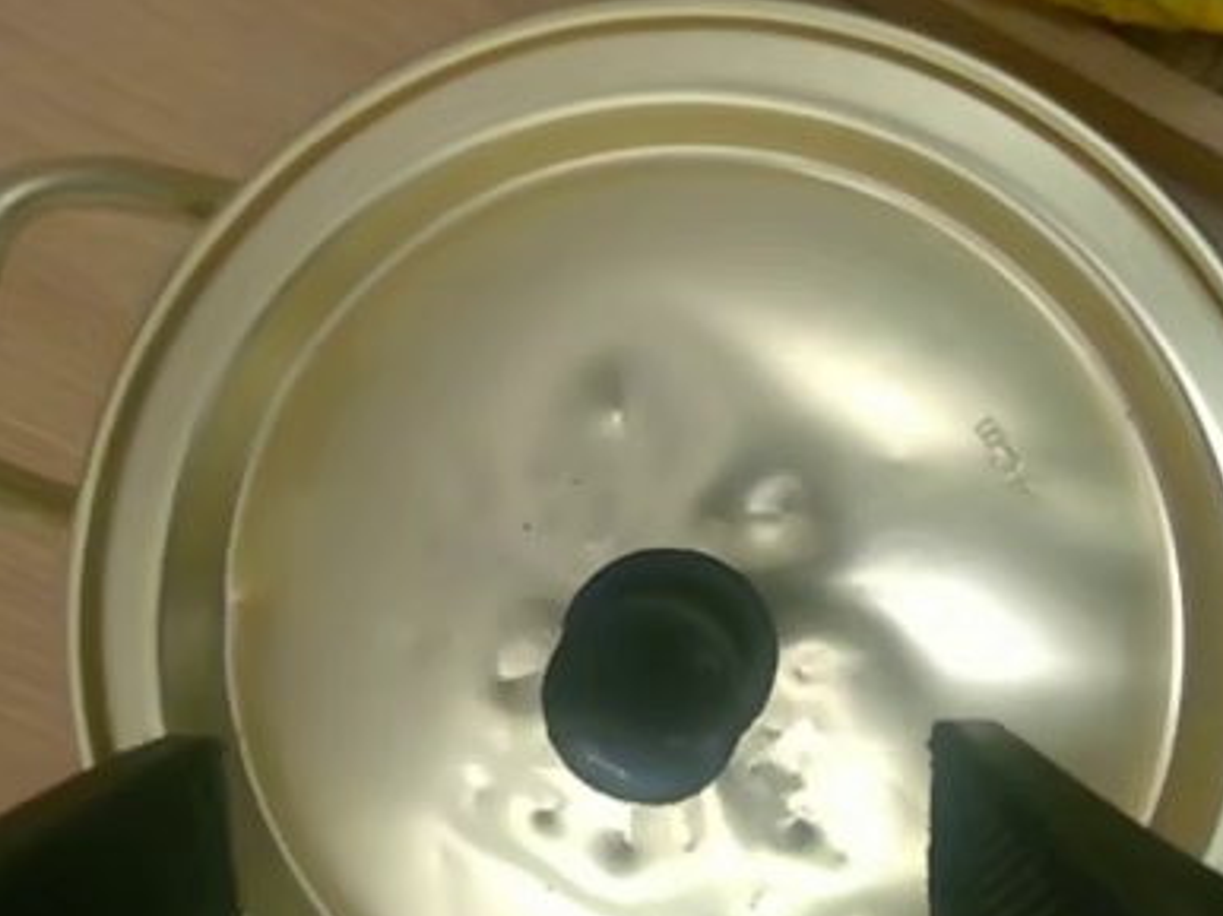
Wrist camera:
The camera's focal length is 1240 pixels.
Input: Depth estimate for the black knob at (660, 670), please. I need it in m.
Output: 0.137 m
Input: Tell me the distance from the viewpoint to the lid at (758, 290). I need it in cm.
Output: 16.2 cm
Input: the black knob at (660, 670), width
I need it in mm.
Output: 25 mm
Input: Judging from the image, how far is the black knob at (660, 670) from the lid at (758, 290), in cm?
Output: 5.4 cm
